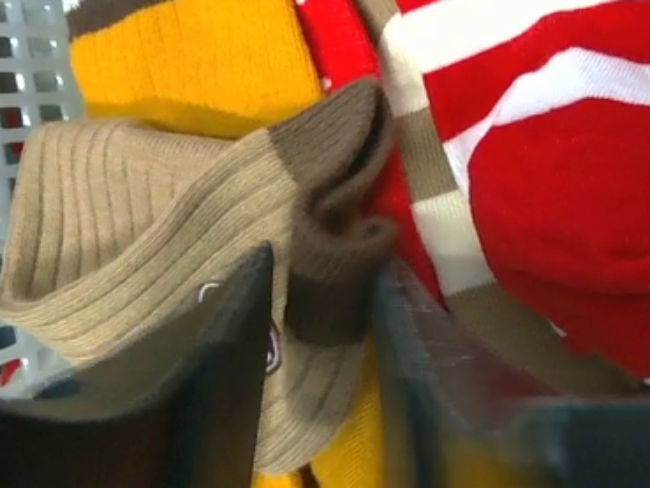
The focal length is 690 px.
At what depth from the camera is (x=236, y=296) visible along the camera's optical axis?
114 millimetres

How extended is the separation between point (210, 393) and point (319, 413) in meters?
0.079

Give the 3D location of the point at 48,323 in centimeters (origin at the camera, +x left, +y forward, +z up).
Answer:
(6.8, 17.4, -1.9)

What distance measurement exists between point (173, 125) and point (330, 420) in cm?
8.8

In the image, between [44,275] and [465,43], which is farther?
[44,275]

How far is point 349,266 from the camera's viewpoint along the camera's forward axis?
0.453 feet

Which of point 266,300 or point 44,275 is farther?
point 44,275

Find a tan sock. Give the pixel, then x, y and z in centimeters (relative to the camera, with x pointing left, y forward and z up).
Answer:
[143,251], at (4.1, 16.0, -0.1)

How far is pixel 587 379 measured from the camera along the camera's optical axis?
0.139 metres

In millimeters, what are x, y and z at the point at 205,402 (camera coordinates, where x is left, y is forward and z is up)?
(14, 84, -19)

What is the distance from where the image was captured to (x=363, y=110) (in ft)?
0.474

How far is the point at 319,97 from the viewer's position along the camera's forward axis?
0.516 feet

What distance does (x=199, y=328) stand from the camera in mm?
99

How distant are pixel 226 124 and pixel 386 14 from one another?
52 millimetres

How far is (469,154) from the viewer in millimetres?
142

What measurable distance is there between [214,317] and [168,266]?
61 mm

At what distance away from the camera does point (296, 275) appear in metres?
0.142

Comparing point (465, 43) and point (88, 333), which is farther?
point (88, 333)
